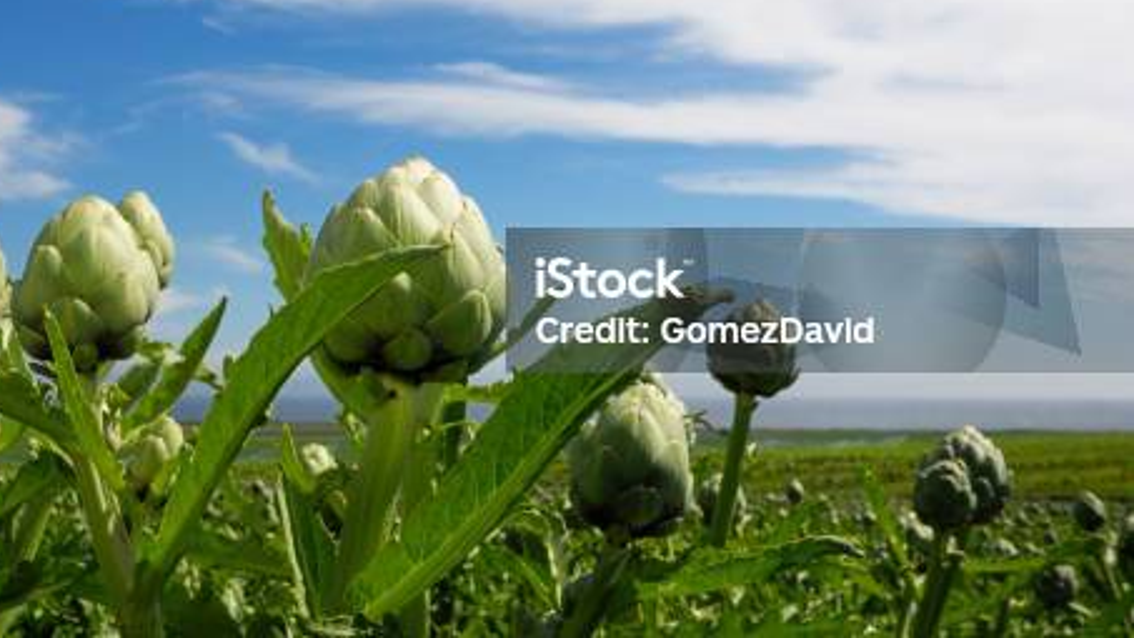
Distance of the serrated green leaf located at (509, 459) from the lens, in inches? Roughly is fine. 42 in
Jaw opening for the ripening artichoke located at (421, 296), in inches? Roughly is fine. 4 in
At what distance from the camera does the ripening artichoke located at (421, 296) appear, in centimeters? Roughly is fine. 113 cm
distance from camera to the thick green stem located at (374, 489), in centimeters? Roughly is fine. 115 cm
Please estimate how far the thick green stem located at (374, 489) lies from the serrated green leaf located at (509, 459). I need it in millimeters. 118 mm
